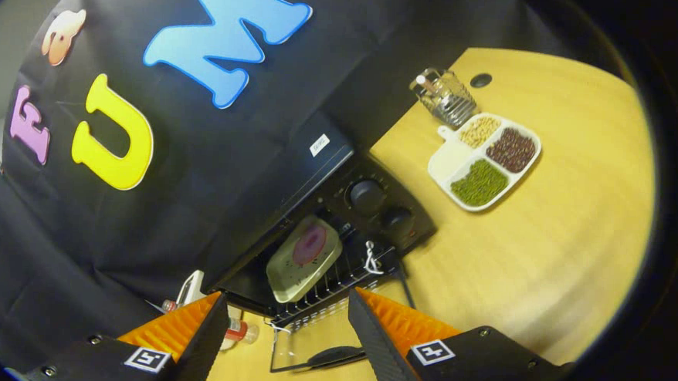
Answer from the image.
Let me know the depth of the lowered door @ <326, 354>. Measure in centimetres. Format: JSON
Answer: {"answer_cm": 26.9}
From where this photo was taken, how far away is the plate @ <302, 260>? Measure in centimetres. Format: JSON
Answer: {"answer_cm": 38.1}
Where along the depth axis is the oven @ <361, 197>, counting from the camera? Measure in centimetres. Format: JSON
Answer: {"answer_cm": 26.3}
How far away from the viewer does the surface at <144, 33> sit? Measure in centimetres. Format: JSON
Answer: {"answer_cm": 39.5}
closer to camera: the surface at <309, 164> or the surface at <123, 308>? Format: JSON
Answer: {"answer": "surface at <309, 164>"}
Tell me the distance from the camera to the surface at <87, 129>. Measure in centimetres. Format: JSON
Answer: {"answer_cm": 46.4}
Work out how far the surface at <83, 156> is from the camera's viewpoint. Measure in centimetres. Format: JSON
Answer: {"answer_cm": 49.4}
